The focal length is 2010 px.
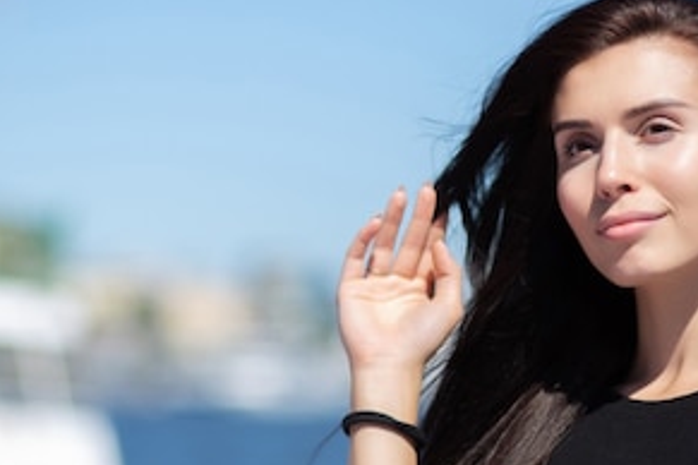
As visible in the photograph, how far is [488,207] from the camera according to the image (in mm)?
2231

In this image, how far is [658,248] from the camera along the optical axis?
1.91m

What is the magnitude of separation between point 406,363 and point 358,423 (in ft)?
0.26

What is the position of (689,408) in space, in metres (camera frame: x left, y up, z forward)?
(-0.32, -0.16, 1.88)

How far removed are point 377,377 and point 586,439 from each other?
0.73ft

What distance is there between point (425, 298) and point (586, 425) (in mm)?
240

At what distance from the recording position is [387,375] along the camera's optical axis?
203cm

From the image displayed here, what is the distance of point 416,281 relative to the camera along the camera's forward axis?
2.13 metres

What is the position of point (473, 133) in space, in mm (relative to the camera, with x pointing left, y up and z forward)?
(-136, 108, 2195)

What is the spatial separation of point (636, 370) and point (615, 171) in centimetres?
25

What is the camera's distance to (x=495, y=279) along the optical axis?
86.8 inches

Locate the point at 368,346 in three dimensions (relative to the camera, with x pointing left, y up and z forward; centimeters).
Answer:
(-2, -12, 206)

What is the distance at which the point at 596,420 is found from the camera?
1981 millimetres

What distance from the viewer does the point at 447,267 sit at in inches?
84.0

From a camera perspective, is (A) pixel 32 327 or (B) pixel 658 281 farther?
(A) pixel 32 327

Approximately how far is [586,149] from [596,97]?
2.4 inches

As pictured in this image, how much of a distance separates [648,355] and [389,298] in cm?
28

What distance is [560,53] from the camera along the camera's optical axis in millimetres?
2020

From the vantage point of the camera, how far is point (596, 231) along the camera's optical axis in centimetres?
194

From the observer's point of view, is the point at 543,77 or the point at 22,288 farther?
the point at 22,288
